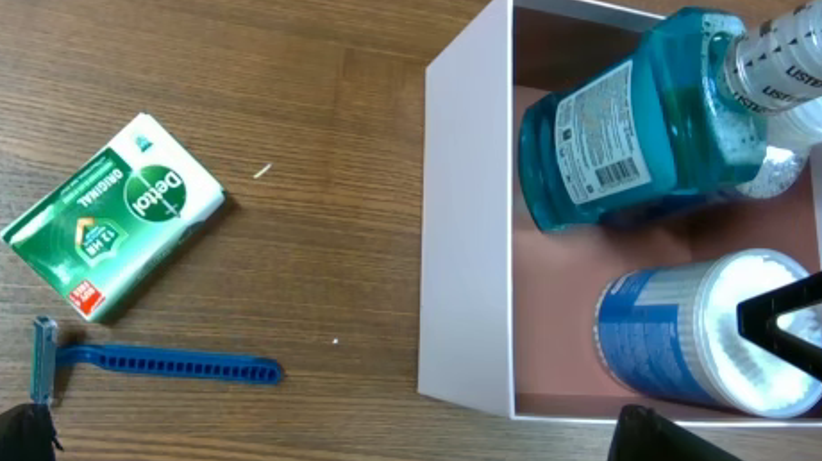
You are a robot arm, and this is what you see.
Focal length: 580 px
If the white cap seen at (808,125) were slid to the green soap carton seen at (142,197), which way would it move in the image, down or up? Down.
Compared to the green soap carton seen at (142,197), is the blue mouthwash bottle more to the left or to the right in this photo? Right.
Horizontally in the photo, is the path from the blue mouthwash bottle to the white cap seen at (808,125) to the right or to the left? Right.
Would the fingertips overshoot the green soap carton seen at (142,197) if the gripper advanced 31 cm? Yes.
